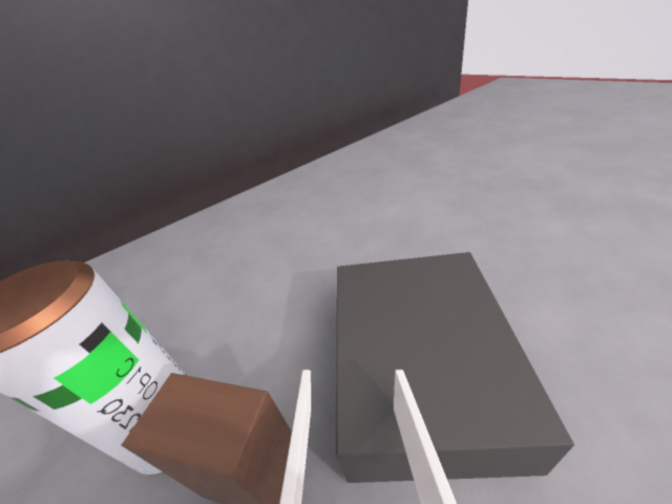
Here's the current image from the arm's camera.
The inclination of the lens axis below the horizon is 38 degrees.
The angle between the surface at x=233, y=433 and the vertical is 90 degrees.
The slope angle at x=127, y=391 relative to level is 90 degrees.
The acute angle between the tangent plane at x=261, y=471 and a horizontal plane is 90 degrees.
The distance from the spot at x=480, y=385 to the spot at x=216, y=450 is 5 inches.
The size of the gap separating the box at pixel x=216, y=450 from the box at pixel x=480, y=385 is 1 inch.
